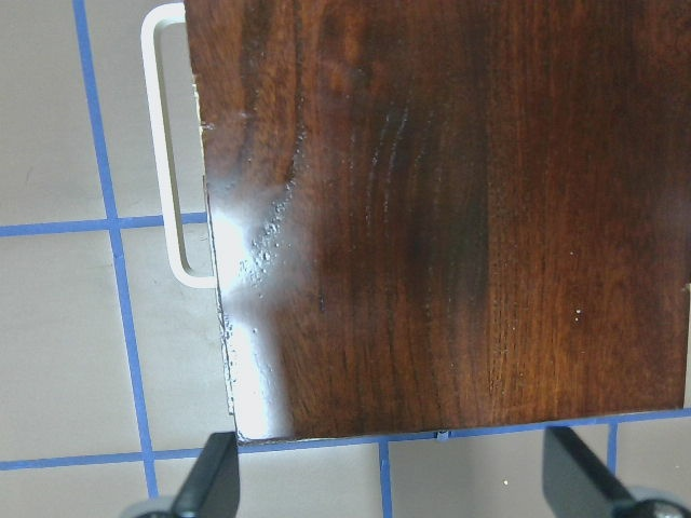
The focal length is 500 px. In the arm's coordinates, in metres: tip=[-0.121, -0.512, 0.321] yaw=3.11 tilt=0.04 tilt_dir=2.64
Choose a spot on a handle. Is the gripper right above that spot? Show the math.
Handle: pixel (159, 113)
Going straight down, the gripper lands at: (364, 337)
Offset right in the picture ≈ -0.118 m
Offset up in the picture ≈ 0.129 m
Picture right, in the arm's axes = (cos(yaw), sin(yaw)) = (cos(3.11), sin(3.11)) = (-1.000, 0.032)
Picture up, in the arm's axes = (-sin(yaw), cos(yaw)) = (-0.032, -1.000)
Move = offset right × picture right + offset up × picture up = -0.118 × (-1.000, 0.032) + 0.129 × (-0.032, -1.000) = (0.114, -0.133) m
Target = tip + move = (-0.121, -0.512) + (0.114, -0.133) = (-0.007, -0.645) m
Length of the move = √(0.114² + (-0.133)²) = 0.175 m
Lined up (within 0.02 m)? 0.175 ≥ 0.02, so no
